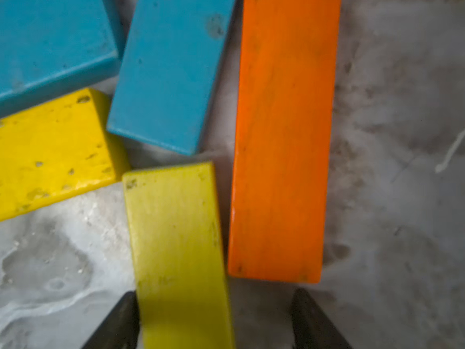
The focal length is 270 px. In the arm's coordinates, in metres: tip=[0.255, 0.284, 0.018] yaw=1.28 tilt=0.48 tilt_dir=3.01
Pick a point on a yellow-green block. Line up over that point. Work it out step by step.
Yellow-green block: pixel (183, 267)
Spot straight below the gripper: (218, 306)
Offset right in the picture ≈ -0.010 m
Offset up in the picture ≈ 0.017 m
Picture right, in the arm's axes = (cos(yaw), sin(yaw)) = (cos(1.28), sin(1.28)) = (0.287, 0.958)
Picture up, in the arm's axes = (-sin(yaw), cos(yaw)) = (-0.958, 0.287)
Move = offset right × picture right + offset up × picture up = -0.010 × (0.287, 0.958) + 0.017 × (-0.958, 0.287) = (-0.019, -0.005) m
Goal = tip + move = (0.255, 0.284) + (-0.019, -0.005) = (0.236, 0.279) m
Distance to move = √((-0.019)² + (-0.005)²) = 0.01965 m
Lined up to begin with (within 0.02 m)? 0.01965 < 0.02, so yes
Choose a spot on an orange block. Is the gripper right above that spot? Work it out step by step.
Orange block: pixel (284, 122)
Spot straight below the gripper: (218, 306)
Offset right in the picture ≈ 0.021 m
Offset up in the picture ≈ 0.059 m
Picture right, in the arm's axes = (cos(yaw), sin(yaw)) = (cos(1.28), sin(1.28)) = (0.287, 0.958)
Picture up, in the arm's axes = (-sin(yaw), cos(yaw)) = (-0.958, 0.287)
Move = offset right × picture right + offset up × picture up = 0.021 × (0.287, 0.958) + 0.059 × (-0.958, 0.287) = (-0.050, 0.037) m
Goal = tip + move = (0.255, 0.284) + (-0.050, 0.037) = (0.205, 0.321) m
Distance to move = √((-0.050)² + 0.037²) = 0.062 m
Lined up (within 0.02 m)? 0.062 ≥ 0.02, so no
